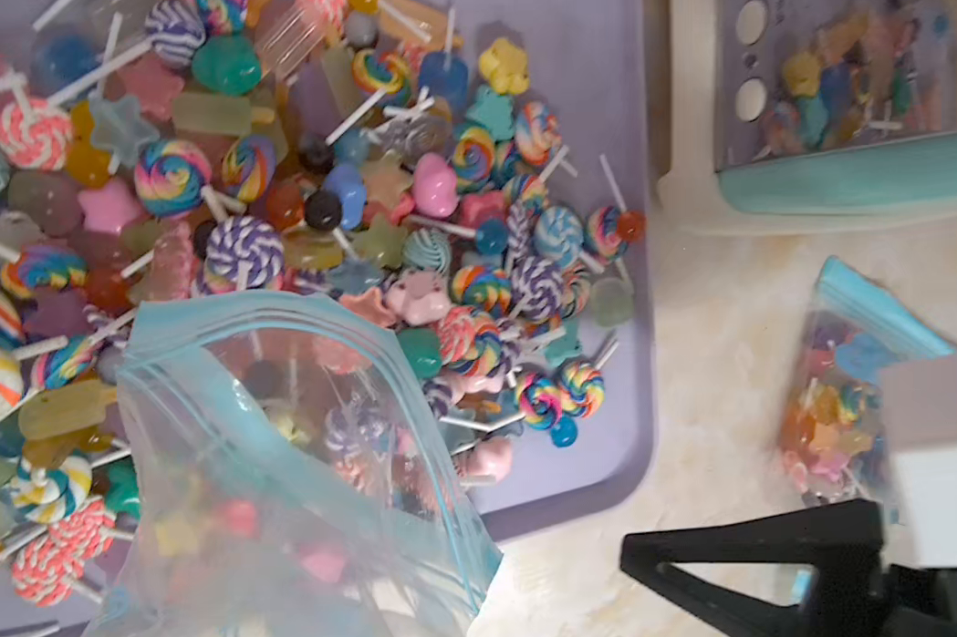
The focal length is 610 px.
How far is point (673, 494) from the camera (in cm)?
34.1
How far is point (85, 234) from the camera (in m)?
0.217
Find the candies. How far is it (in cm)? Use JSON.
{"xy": [171, 198], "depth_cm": 21.4}
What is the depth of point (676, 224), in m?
0.306
